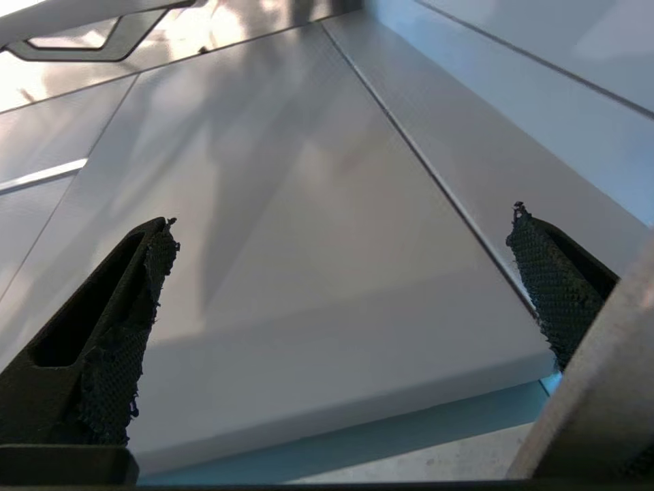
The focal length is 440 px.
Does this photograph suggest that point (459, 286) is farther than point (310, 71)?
No

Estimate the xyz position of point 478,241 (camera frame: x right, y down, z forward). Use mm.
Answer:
(88, -3, 264)

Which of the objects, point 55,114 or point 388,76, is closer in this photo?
point 388,76

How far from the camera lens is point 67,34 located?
641 millimetres

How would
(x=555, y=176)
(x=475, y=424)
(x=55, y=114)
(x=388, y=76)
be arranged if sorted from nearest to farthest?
1. (x=475, y=424)
2. (x=555, y=176)
3. (x=388, y=76)
4. (x=55, y=114)

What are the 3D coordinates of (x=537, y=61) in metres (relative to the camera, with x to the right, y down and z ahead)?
(0.142, -0.124, 0.306)

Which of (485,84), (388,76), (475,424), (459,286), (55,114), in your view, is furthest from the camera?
(55,114)

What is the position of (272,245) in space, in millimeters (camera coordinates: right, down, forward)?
(-38, 0, 297)

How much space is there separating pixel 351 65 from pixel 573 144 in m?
0.328

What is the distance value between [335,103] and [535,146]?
8.34 inches

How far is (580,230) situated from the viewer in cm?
25.3

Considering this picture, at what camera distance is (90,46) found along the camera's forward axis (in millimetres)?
666

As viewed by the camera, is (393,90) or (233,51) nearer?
(393,90)

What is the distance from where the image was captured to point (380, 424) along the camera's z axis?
20.3cm

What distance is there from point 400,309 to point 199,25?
686mm

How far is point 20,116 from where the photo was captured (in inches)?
27.19

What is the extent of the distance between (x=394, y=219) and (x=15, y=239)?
1.110 feet

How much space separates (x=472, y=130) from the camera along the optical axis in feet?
1.185

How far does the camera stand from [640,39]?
0.219 metres

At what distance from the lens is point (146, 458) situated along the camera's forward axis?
19.8 cm

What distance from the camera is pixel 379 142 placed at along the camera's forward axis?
0.380 meters

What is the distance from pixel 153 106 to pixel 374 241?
1.451 feet

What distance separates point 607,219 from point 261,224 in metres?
0.214
